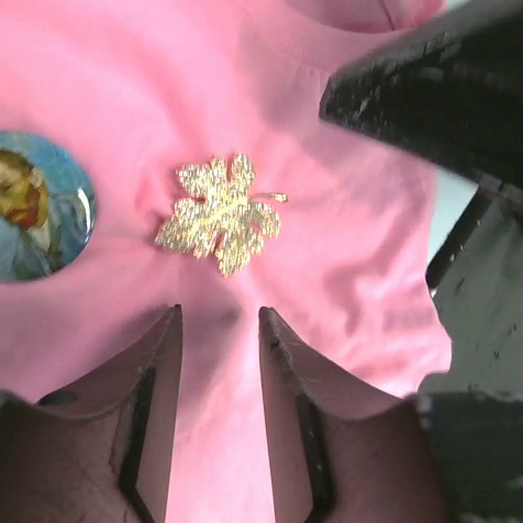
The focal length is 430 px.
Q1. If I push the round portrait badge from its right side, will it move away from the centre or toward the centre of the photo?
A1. Away from the centre

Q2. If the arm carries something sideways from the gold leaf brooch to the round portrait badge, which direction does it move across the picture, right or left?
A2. Left

